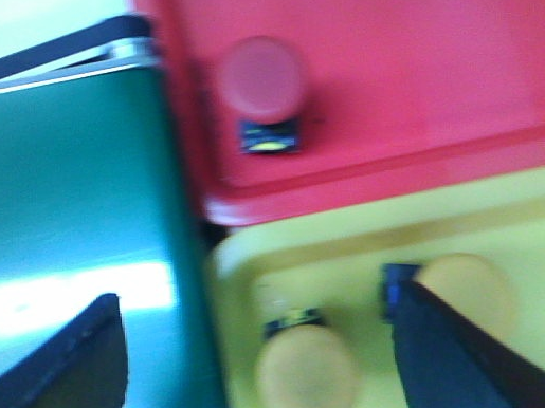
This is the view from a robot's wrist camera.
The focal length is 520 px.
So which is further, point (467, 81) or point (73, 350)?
Point (467, 81).

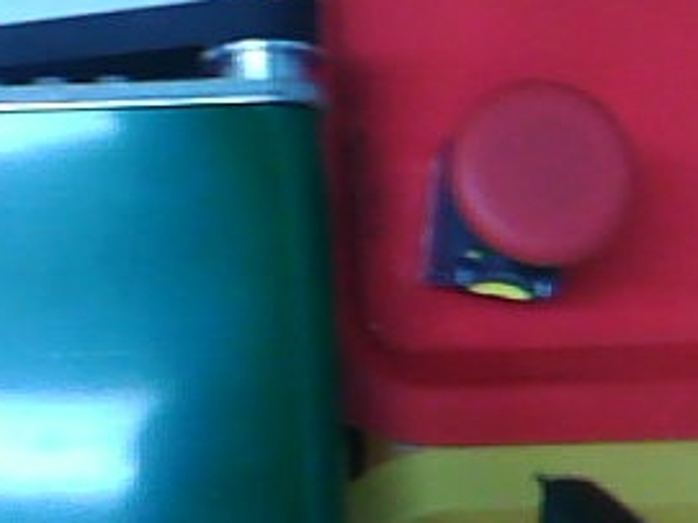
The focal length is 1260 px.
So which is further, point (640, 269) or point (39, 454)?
Point (640, 269).

